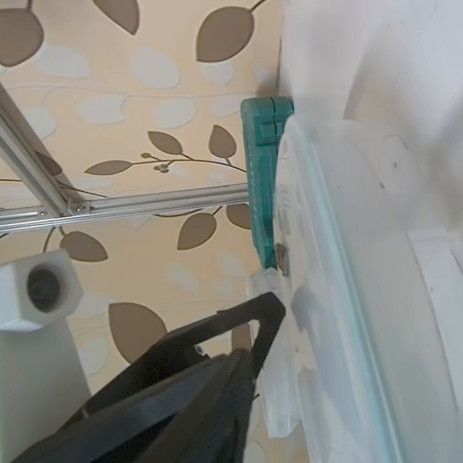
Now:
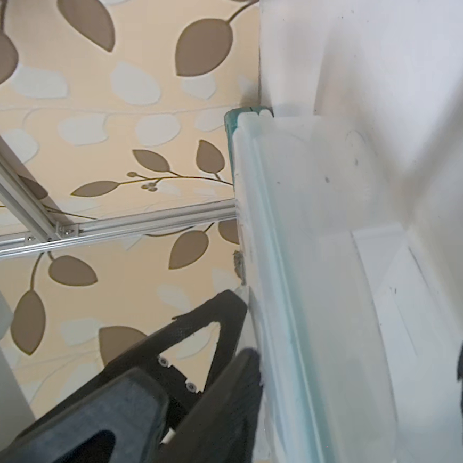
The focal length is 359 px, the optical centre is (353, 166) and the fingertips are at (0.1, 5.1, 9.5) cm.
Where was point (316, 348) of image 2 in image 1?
[383, 343]
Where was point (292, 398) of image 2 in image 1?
[362, 389]
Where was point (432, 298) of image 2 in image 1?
out of view
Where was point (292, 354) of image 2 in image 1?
[361, 349]
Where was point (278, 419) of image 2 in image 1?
[345, 409]
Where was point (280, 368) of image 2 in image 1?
[347, 362]
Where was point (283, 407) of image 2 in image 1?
[353, 398]
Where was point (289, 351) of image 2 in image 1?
[357, 346]
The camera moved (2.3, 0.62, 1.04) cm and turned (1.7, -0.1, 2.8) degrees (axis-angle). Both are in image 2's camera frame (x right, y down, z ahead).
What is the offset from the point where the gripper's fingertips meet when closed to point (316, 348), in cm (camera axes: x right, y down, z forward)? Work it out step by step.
Same point in image 1: (383, 343)
Lens distortion: small
Corrected for the turn = (383, 343) rotated by (-1.7, 0.1, -2.8) degrees = (393, 355)
Shift in x = 393 - 316 = 77 px
Pixels from centre = 393 - 353 = 40 px
Depth = (focal length × move right - pixels from centre × move ahead) / shift = (359 × 2.3 - 40 × 1.04) / 77 = (825.7 - 41.6) / 77 = 784.1 / 77 = 10.2 cm
Right of the camera ≈ -1.1 cm
Down from the camera ≈ 4.8 cm
From the fingertips = (right, down, depth) - fingertips = (-1.1, 4.8, 10.2) - (0.1, 5.1, 9.5) = (-1.2, -0.3, 0.7) cm
Would the fingertips close on that exact spot? maybe
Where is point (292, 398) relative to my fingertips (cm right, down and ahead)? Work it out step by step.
Same point in image 1: (362, 389)
Lens distortion: small
Corrected for the turn = (362, 389) rotated by (-1.7, 0.1, -2.8) degrees = (374, 403)
Shift in x = 374 - 292 = 82 px
Pixels from centre = 374 - 353 = 21 px
Depth = (focal length × move right - pixels from centre × move ahead) / shift = (359 × 2.3 - 21 × 1.04) / 82 = (825.7 - 21.84) / 82 = 803.86 / 82 = 9.8 cm
Right of the camera ≈ -1.7 cm
Down from the camera ≈ 5.9 cm
From the fingertips = (right, down, depth) - fingertips = (-1.7, 5.9, 9.8) - (0.1, 5.1, 9.5) = (-1.8, 0.8, 0.3) cm
Would the fingertips close on that exact spot? yes
